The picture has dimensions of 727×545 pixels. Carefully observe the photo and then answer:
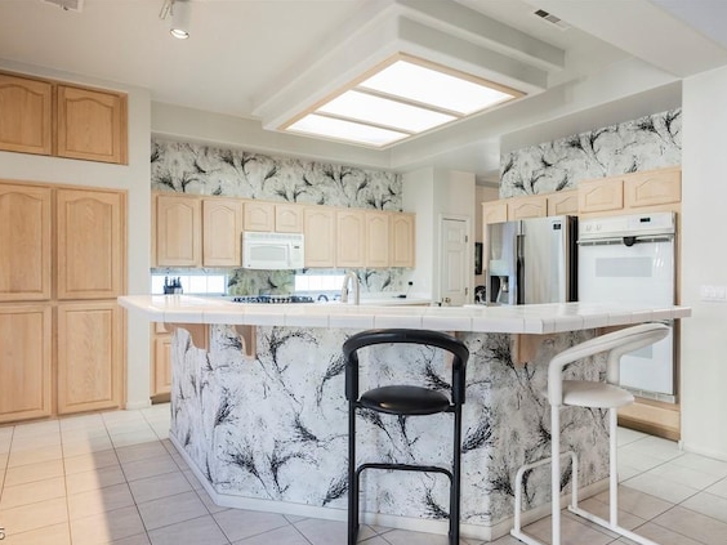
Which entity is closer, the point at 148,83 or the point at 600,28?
the point at 600,28

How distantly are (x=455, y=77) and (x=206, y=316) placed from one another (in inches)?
93.3

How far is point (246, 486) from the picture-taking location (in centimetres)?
231

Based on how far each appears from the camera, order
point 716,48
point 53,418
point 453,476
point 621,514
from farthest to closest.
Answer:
point 53,418 > point 716,48 > point 621,514 > point 453,476

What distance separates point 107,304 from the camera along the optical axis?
3897mm

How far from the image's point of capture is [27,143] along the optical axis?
3.57 metres

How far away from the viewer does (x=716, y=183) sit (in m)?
3.15

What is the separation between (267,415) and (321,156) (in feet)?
12.6

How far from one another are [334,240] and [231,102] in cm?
195

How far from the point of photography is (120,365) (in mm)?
3971

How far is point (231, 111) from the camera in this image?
15.5ft

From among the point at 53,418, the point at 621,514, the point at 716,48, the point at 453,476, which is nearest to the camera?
the point at 453,476

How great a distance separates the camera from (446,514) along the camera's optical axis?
2119 millimetres

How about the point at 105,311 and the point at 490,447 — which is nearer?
the point at 490,447

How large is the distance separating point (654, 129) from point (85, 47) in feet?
15.0

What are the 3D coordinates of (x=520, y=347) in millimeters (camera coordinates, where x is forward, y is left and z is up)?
(2034, -683, -327)

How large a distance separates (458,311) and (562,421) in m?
0.91

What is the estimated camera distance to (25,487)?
250 centimetres

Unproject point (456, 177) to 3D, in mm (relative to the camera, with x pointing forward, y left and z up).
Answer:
(6362, -1277, 1310)

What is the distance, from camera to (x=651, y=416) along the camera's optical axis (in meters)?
3.57

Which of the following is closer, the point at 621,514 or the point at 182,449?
the point at 621,514

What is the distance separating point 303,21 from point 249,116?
6.59 feet

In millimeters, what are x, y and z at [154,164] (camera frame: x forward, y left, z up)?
(4656, 2171, 1120)
